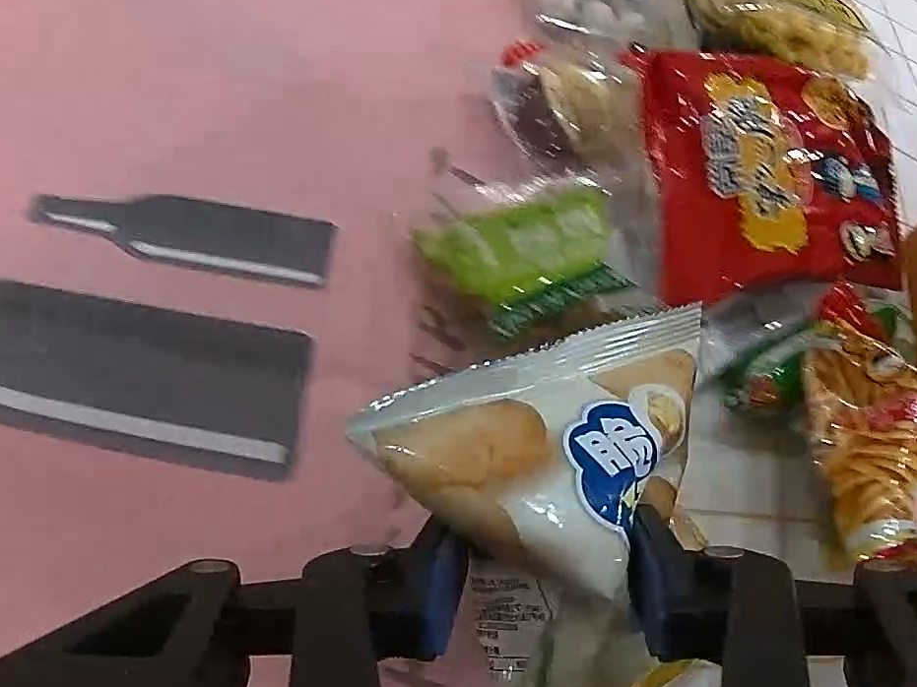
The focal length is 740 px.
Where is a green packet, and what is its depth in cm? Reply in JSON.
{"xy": [537, 252], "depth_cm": 20.0}
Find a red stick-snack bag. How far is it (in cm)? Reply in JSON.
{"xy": [772, 162], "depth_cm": 23.9}
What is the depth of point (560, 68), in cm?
24.5
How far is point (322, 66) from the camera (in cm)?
24.1
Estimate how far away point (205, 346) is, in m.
0.19
